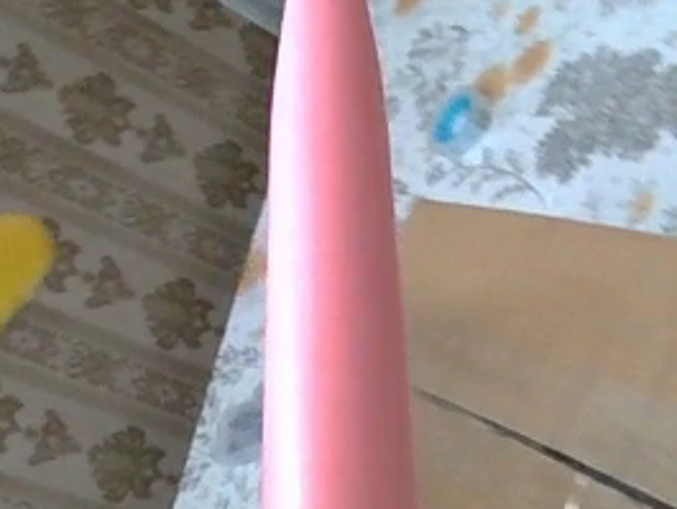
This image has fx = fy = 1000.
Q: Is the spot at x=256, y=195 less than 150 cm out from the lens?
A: Yes.
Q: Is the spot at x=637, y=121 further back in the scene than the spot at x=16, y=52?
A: No.
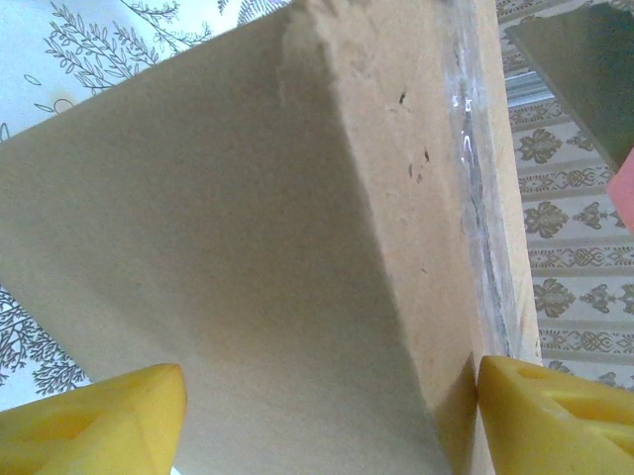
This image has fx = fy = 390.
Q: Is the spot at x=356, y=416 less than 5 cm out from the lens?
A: No.
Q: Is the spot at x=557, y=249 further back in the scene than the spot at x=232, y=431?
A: Yes.
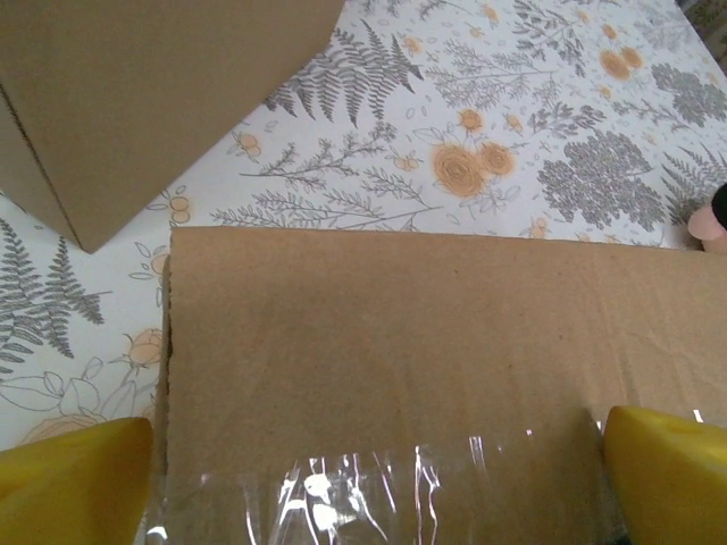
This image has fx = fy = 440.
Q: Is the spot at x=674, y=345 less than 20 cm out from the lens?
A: Yes.
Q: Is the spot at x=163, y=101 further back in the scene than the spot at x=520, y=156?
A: No.
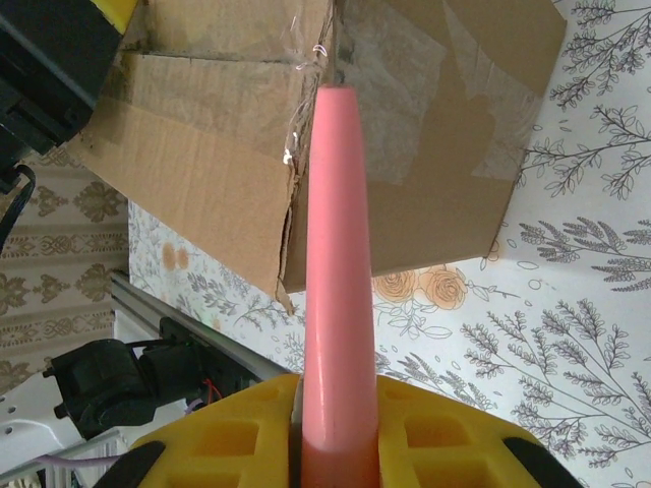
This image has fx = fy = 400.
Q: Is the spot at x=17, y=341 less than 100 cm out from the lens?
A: Yes.
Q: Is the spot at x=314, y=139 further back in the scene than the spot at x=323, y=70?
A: No.
